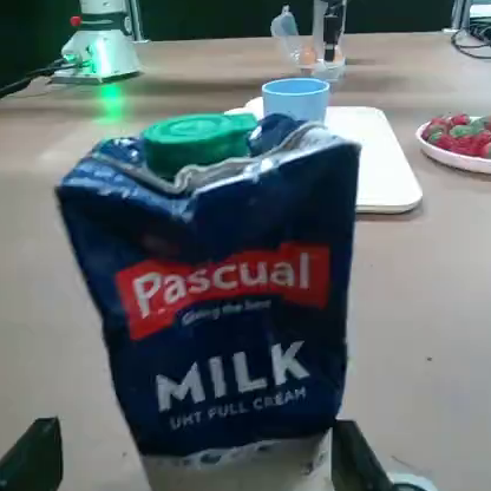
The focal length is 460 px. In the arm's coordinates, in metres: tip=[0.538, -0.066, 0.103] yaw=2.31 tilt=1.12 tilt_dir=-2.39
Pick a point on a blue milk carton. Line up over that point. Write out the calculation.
Blue milk carton: at (226, 322)
Going straight down, the gripper lands at: (200, 423)
Error right in the picture ≈ 0.012 m
Error up in the picture ≈ -0.012 m (measured parallel to the ground, though from here the point appears above the landing spot)
Picture right, in the arm's axes = (cos(yaw), sin(yaw)) = (cos(2.31), sin(2.31)) = (-0.674, 0.739)
Picture up, in the arm's axes = (-sin(yaw), cos(yaw)) = (-0.739, -0.674)
Move = error right × picture right + error up × picture up = 0.012 × (-0.674, 0.739) + (-0.012) × (-0.739, -0.674) = (0.001, 0.017) m
Target = tip + move = (0.538, -0.066) + (0.001, 0.017) = (0.539, -0.049) m
Length of the move = √(0.001² + 0.017²) = 0.017 m
Lined up before the move (within 0.02 m)? 0.017 < 0.02, so yes
